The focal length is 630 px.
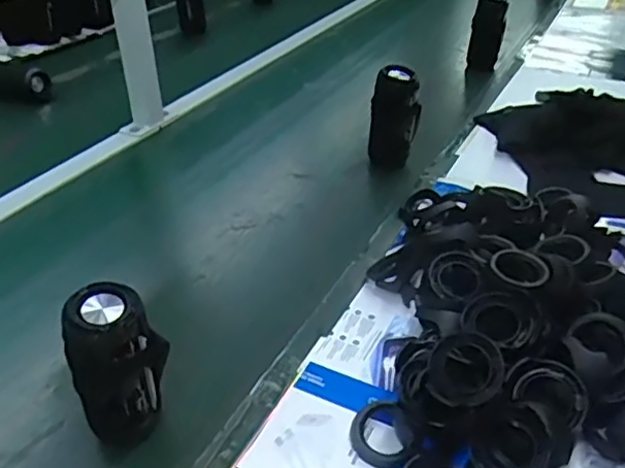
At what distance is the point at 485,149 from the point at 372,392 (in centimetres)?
60.6

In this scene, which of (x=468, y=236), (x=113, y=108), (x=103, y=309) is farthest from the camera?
(x=113, y=108)

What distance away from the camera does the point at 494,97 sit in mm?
1342

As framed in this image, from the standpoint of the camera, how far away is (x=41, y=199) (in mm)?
993

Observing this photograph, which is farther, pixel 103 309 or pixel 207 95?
pixel 207 95

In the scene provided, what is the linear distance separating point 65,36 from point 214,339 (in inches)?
47.67

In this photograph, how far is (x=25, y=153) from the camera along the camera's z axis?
1372 millimetres

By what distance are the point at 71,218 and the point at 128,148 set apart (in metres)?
0.186

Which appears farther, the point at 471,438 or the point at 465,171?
the point at 465,171

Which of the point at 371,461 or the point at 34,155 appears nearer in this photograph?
the point at 371,461

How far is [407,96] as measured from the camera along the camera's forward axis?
93.7cm

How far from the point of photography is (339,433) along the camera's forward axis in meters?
0.562

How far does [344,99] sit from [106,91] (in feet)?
1.718

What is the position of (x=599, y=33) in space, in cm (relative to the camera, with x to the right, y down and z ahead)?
(70.4, -49.2, 155.3)

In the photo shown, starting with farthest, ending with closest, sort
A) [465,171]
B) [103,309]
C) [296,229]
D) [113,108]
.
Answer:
1. [113,108]
2. [465,171]
3. [296,229]
4. [103,309]

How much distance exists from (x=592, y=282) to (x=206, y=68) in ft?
4.071

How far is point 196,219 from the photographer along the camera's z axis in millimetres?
1019

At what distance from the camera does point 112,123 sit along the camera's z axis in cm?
138.8

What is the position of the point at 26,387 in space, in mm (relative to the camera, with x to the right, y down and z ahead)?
(-296, 159, 656)

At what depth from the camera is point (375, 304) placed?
0.707 metres

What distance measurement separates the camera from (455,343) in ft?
1.811

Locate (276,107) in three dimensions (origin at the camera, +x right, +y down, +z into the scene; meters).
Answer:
(-0.070, -0.248, 1.243)

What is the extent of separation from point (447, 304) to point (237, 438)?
0.234 meters
